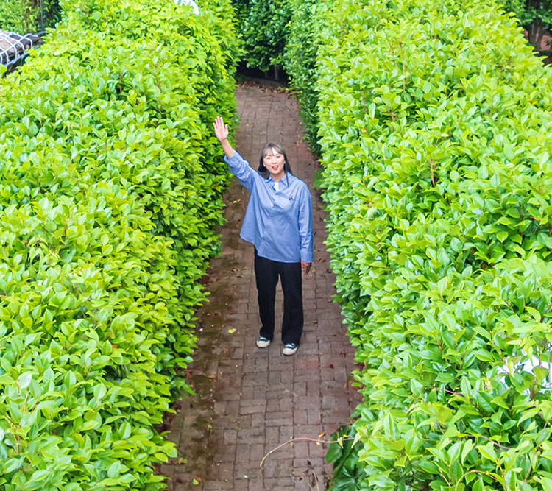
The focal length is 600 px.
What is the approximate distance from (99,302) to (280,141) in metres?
8.10

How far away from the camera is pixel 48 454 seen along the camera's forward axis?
235 cm

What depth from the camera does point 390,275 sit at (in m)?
3.58

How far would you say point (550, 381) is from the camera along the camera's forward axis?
234 cm

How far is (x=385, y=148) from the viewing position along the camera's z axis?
427cm

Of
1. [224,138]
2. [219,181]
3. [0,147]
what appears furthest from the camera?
[219,181]

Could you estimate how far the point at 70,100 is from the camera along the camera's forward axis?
5242 millimetres

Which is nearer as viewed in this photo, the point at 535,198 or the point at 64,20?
the point at 535,198

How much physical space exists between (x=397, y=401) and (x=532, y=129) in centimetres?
234

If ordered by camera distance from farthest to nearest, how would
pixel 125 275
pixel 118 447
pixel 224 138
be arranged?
pixel 224 138 → pixel 125 275 → pixel 118 447

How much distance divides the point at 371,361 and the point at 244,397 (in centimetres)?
230

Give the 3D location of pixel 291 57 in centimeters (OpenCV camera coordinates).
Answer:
(26, -326, 1050)

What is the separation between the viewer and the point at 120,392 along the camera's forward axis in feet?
9.42

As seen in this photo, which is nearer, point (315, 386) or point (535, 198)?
point (535, 198)

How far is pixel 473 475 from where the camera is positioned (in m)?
2.12

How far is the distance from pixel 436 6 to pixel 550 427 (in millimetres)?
6298

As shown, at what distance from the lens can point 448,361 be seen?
267 cm

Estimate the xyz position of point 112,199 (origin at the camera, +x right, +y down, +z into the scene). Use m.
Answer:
(-1.08, -0.30, 3.98)

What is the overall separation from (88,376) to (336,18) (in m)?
5.99

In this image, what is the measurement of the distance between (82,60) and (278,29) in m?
7.23

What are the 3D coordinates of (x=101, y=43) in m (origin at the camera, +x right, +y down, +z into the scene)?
(-1.86, -2.16, 6.46)

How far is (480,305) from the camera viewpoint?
2.64 meters

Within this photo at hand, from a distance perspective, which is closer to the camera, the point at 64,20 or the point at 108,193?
the point at 108,193
